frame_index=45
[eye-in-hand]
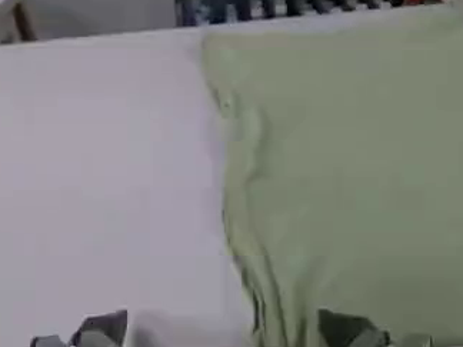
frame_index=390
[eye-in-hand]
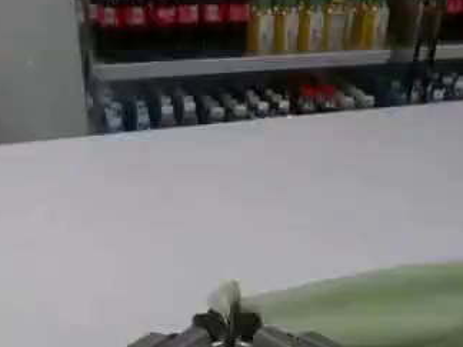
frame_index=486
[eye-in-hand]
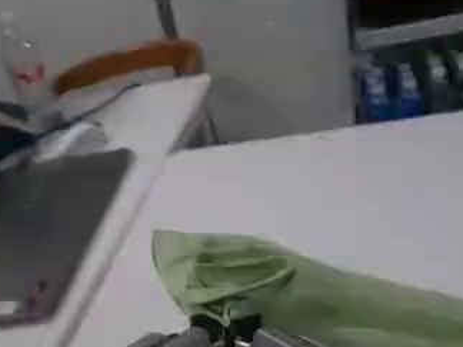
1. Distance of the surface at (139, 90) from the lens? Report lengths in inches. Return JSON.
{"estimate_in": 40.6}
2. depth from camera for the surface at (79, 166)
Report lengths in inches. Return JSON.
{"estimate_in": 27.1}
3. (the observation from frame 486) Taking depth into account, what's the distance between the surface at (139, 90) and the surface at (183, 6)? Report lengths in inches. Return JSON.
{"estimate_in": 37.2}
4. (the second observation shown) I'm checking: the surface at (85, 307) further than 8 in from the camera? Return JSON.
{"estimate": true}
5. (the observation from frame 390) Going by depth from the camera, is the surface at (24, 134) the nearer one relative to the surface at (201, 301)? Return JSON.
{"estimate": false}
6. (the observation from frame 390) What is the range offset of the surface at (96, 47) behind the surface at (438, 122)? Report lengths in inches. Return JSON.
{"estimate_in": 25.2}
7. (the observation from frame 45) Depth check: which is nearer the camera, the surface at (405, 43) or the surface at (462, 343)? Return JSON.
{"estimate": "surface at (462, 343)"}
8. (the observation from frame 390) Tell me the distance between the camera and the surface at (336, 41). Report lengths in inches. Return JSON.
{"estimate_in": 56.9}
